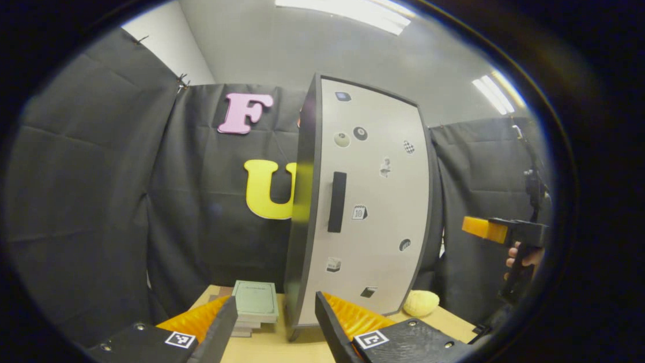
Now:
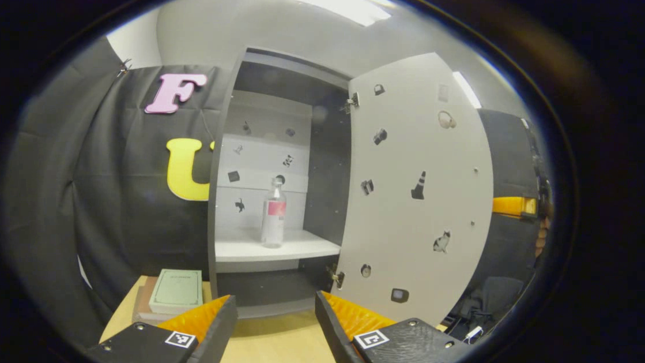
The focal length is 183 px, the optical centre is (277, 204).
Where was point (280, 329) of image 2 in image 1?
hidden
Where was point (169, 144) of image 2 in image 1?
[246, 165]
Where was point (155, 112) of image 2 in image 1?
[228, 132]
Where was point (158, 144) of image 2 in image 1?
[236, 164]
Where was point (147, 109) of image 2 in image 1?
[220, 129]
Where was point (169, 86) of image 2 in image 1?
[237, 106]
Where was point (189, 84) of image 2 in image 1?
[257, 105]
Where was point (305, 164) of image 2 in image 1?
hidden
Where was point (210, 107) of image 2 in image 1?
[281, 129]
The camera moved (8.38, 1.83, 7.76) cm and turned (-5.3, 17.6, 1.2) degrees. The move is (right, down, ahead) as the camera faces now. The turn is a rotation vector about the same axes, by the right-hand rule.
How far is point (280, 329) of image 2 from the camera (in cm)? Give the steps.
In image 1: hidden, so can't triangulate
Estimated depth ≈ 51.0 cm
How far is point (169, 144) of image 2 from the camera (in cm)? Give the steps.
In image 1: (246, 165)
Lens distortion: too large to triangulate
Estimated depth ≈ 70.6 cm
